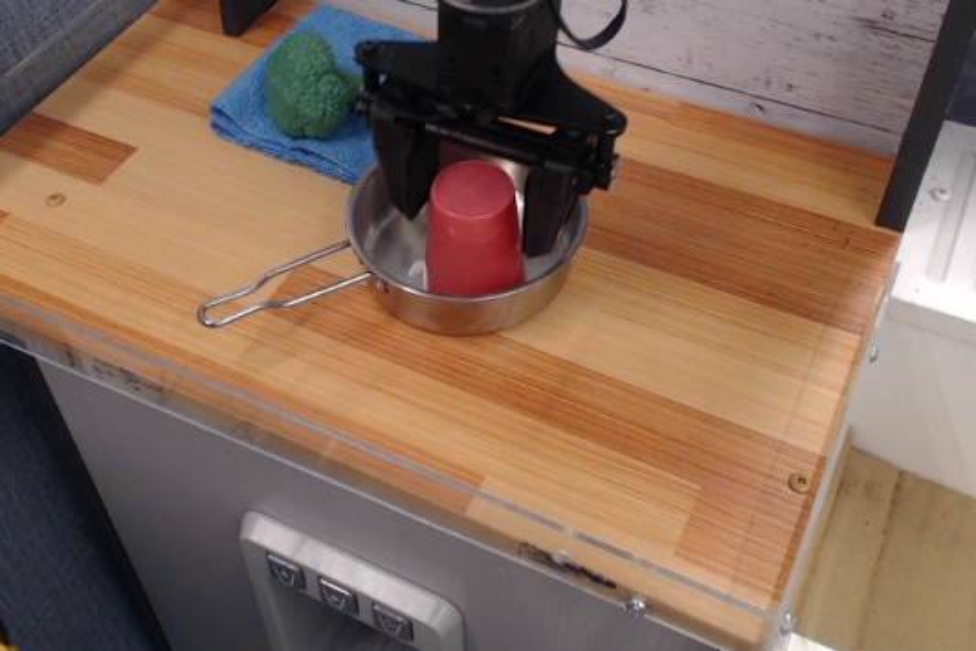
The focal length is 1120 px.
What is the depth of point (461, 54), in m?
0.37
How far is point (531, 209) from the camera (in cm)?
40.2
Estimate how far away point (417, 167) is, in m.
0.43
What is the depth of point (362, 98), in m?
0.41
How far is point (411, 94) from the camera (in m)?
0.41
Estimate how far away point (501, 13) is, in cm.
34.6
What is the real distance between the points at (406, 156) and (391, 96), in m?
0.02
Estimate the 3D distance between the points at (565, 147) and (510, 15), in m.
0.06
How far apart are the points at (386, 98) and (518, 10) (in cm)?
7.7
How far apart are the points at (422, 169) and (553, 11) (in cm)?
8.3
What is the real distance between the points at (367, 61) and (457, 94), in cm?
3.8
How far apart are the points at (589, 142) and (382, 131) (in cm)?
7.5
